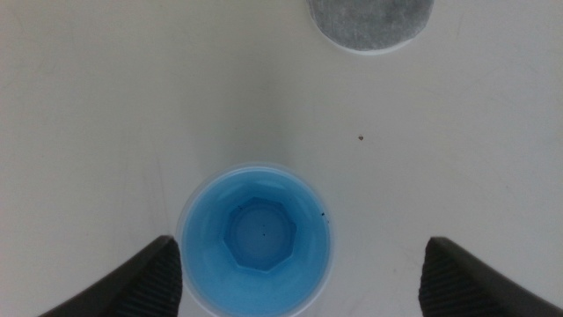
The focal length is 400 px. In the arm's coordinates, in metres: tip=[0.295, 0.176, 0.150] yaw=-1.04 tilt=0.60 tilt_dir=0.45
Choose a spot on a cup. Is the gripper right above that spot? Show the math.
Cup: at (256, 238)
Spot straight below the gripper: (280, 265)
Gap right in the image ≈ -0.015 m
Gap up in the image ≈ 0.016 m
Image right, in the arm's axes = (cos(yaw), sin(yaw)) = (cos(-1.04), sin(-1.04)) = (0.506, -0.862)
Image up, in the arm's axes = (-sin(yaw), cos(yaw)) = (0.862, 0.506)
Move = gap right × image right + gap up × image up = -0.015 × (0.506, -0.862) + 0.016 × (0.862, 0.506) = (0.006, 0.021) m
Goal = tip + move = (0.295, 0.176) + (0.006, 0.021) = (0.301, 0.197) m
Length of the move = √(0.006² + 0.021²) = 0.022 m
Lined up (within 0.02 m)? 0.022 ≥ 0.02, so no
